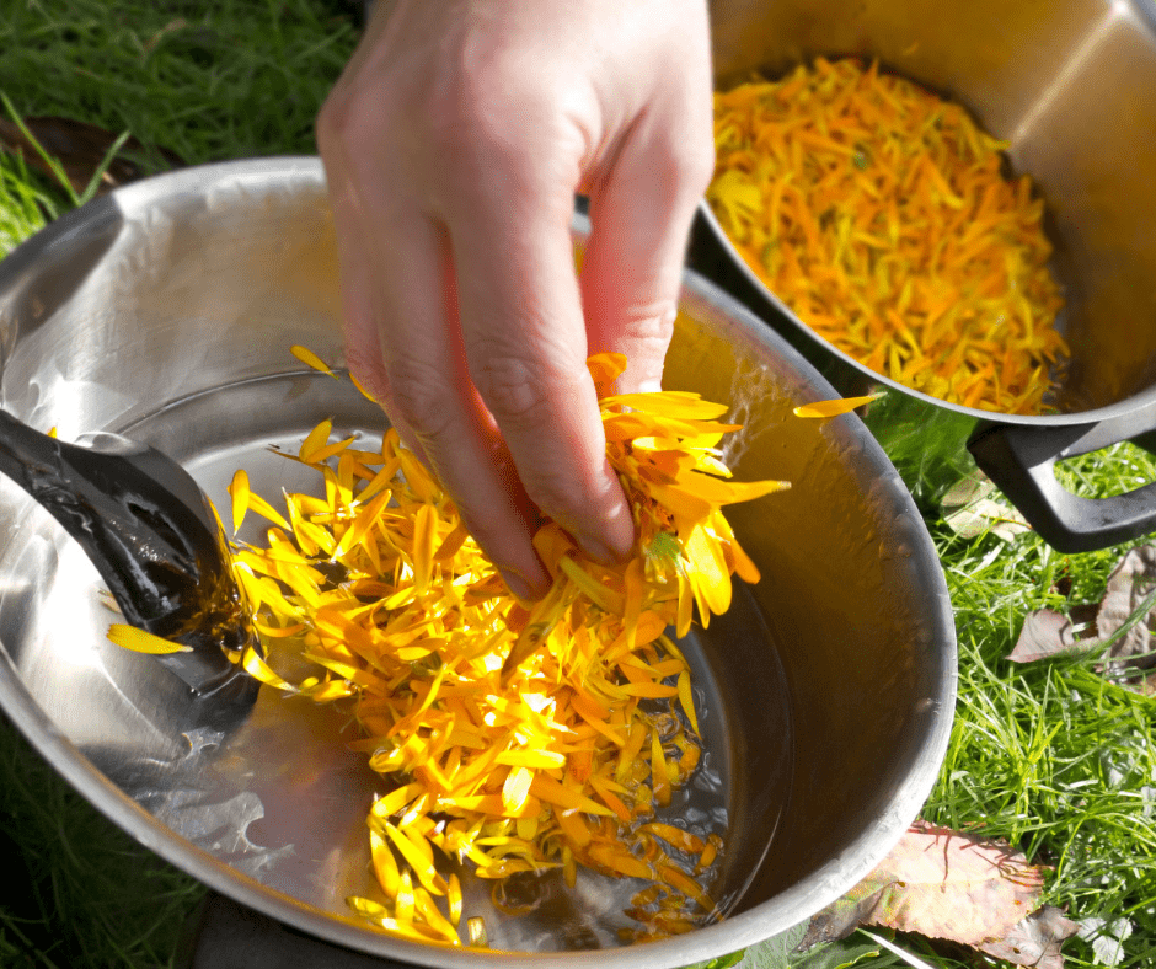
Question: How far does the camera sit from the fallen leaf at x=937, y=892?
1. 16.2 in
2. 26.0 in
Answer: 1

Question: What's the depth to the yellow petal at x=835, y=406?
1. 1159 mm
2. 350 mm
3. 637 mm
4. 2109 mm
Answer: 2

